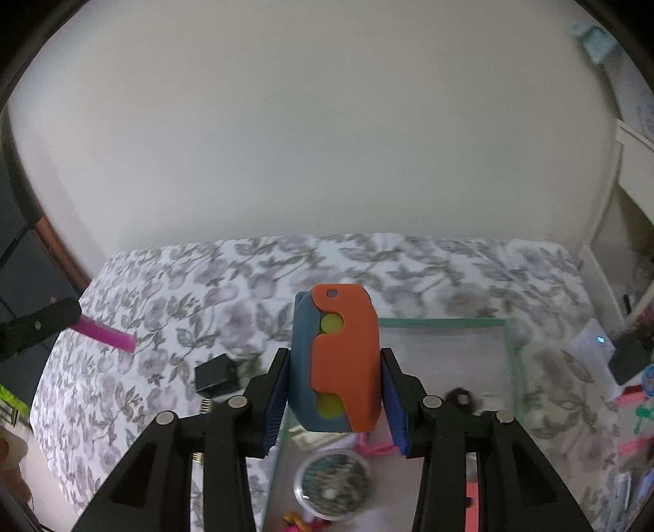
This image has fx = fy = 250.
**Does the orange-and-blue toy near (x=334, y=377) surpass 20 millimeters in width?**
yes

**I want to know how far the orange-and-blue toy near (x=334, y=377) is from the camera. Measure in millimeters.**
approx. 99 millimeters

